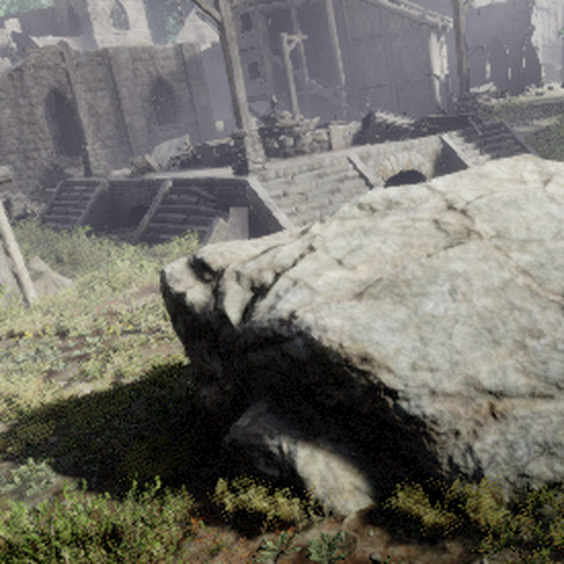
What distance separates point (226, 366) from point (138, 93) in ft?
130

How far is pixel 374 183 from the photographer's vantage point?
18.8 m

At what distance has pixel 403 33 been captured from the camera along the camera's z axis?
39.5 meters

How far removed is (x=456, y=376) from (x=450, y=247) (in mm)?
1748

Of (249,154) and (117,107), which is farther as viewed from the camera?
(117,107)

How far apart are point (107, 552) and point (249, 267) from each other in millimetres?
2849

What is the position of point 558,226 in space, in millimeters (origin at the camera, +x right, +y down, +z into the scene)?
(3001, -598, 6734)

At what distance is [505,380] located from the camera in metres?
5.44

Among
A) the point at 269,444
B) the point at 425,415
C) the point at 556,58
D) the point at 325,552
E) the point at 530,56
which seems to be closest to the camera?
the point at 325,552

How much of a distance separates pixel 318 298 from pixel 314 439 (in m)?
1.26

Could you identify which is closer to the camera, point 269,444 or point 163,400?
point 269,444

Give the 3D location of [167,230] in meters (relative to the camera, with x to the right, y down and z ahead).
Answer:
(-3.02, -1.39, 18.97)

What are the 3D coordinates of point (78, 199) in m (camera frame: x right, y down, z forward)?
(-6.97, -2.86, 24.82)

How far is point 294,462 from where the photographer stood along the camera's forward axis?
5.56m

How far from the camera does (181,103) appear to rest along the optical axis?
4531 centimetres

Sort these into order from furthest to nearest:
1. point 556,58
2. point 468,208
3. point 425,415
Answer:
point 556,58 > point 468,208 > point 425,415

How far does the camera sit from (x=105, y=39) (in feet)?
220

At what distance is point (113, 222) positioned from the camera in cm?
2383

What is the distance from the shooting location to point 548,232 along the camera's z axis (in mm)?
6681

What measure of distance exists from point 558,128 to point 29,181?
29265 millimetres

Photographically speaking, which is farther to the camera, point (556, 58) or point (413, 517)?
point (556, 58)

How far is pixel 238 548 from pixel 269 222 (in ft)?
40.3

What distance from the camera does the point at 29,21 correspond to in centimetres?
7729
